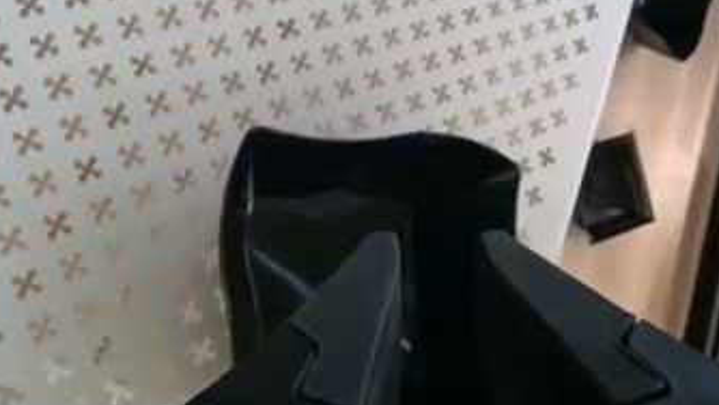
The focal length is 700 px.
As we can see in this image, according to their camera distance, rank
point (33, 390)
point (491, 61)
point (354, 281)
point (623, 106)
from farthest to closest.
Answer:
point (623, 106) → point (491, 61) → point (33, 390) → point (354, 281)

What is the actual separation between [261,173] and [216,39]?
0.053 m

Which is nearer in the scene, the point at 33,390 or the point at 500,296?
the point at 500,296

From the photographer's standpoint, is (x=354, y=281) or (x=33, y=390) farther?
(x=33, y=390)

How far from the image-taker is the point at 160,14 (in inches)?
7.75

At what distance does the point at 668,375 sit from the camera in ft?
0.208

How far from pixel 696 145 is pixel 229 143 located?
42.4 cm

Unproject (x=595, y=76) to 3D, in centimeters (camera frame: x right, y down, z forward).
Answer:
(9.2, -4.9, 26.5)

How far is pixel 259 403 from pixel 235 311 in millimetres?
115

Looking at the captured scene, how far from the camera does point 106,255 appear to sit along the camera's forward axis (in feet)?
0.613

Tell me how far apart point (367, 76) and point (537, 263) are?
0.464ft

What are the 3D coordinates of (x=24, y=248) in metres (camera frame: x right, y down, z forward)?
(-0.083, 0.011, 0.179)

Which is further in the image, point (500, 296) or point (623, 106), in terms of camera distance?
point (623, 106)

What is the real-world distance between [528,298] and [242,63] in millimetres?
145

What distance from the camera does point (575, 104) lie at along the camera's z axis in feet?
0.853

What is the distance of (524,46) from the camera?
0.252 m

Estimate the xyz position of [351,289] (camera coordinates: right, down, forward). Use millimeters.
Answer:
(-1, 10, 85)

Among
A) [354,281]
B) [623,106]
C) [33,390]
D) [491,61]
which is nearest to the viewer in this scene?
[354,281]

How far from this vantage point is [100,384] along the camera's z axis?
0.184m

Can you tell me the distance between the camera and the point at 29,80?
0.181 meters

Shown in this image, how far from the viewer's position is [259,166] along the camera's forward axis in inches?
6.85

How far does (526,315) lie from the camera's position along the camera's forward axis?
0.274 feet

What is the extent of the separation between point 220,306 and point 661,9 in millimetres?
402
